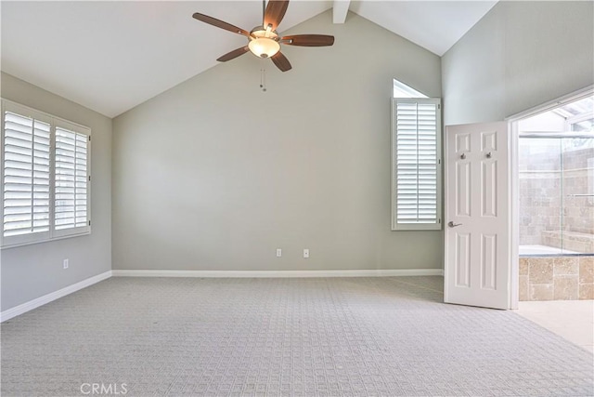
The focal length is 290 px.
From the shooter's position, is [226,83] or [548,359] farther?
[226,83]

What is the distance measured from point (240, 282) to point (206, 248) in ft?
2.70

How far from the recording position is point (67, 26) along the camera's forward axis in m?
2.92

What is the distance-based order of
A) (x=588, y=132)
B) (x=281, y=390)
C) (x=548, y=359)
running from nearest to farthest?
(x=281, y=390)
(x=548, y=359)
(x=588, y=132)

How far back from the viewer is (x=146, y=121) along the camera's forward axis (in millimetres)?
4672

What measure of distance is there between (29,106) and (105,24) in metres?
1.32

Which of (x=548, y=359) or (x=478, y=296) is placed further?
(x=478, y=296)

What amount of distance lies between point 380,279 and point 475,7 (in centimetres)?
390

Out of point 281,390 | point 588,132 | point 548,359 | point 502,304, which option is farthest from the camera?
point 588,132

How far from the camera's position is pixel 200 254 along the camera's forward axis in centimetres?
468

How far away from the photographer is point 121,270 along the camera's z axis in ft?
15.5

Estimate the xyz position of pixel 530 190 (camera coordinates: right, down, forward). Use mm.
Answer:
(3444, -123, 4230)

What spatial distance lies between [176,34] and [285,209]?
2834 mm

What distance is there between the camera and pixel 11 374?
6.93 feet

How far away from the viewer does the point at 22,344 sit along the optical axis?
254cm

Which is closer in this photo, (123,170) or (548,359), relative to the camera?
(548,359)

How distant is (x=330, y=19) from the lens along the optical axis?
4680 millimetres

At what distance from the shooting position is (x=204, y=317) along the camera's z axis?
123 inches

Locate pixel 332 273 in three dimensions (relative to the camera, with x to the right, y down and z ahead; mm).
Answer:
(580, 1220, 4652)

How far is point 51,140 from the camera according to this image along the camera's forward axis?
11.6 ft

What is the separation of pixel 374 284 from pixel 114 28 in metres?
4.61

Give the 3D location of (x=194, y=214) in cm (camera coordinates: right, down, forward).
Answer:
(-167, 26, 467)

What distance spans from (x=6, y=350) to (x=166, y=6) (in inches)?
146
